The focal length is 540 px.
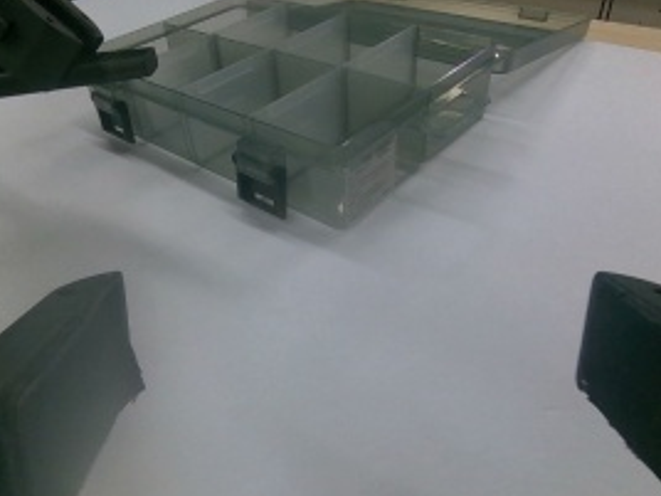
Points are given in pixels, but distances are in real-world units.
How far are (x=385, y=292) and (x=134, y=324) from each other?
9.4cm

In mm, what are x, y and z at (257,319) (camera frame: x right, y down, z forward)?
(-27, 26, 192)

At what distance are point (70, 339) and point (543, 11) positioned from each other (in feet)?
1.38

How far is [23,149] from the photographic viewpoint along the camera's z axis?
11.96 inches

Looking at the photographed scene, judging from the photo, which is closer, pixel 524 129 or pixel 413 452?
pixel 413 452

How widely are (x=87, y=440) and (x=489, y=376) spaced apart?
12.7 centimetres

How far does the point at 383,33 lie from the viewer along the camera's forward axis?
307mm

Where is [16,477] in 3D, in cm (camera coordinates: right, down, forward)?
(-3.5, 2.6, 5.7)

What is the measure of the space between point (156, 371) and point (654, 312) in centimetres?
14.9

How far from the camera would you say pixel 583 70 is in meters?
0.33

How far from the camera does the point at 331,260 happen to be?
0.21 meters

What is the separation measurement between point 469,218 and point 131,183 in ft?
0.54

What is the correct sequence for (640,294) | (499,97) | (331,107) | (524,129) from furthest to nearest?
(499,97) > (524,129) > (331,107) > (640,294)

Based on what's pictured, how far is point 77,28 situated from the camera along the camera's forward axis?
0.629 feet

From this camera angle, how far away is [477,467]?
146 millimetres

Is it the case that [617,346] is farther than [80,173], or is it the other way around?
[80,173]

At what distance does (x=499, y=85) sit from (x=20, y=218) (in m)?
0.27

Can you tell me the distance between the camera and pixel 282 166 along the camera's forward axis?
8.47 inches

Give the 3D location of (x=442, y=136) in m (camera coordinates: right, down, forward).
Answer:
(0.053, -0.053, 0.259)

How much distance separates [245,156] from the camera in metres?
0.22

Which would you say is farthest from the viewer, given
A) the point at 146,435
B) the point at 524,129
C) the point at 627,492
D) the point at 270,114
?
the point at 524,129

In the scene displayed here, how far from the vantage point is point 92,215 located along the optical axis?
24.8cm

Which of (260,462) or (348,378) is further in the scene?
(348,378)
